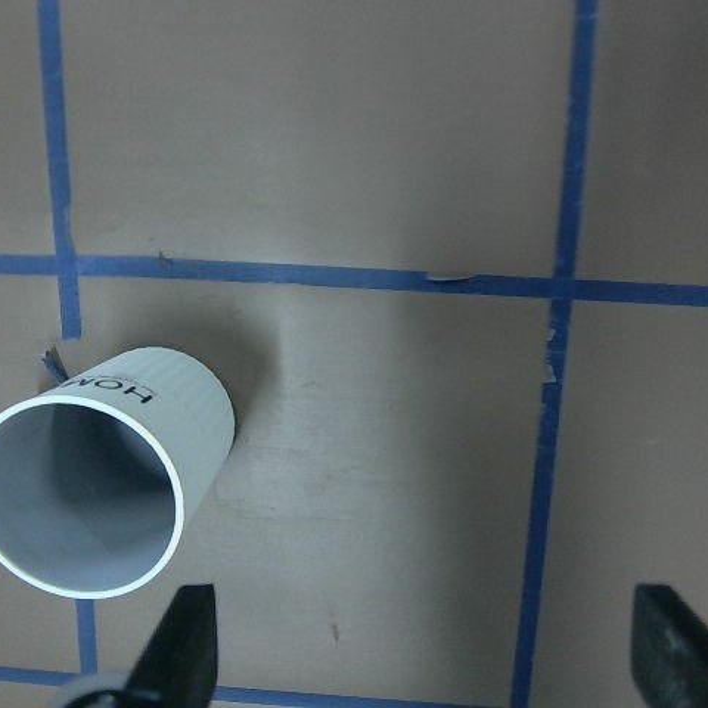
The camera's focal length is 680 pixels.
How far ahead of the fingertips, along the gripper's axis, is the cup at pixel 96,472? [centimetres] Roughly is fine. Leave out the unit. 17
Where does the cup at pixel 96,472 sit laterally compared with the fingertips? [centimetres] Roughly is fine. left by 15
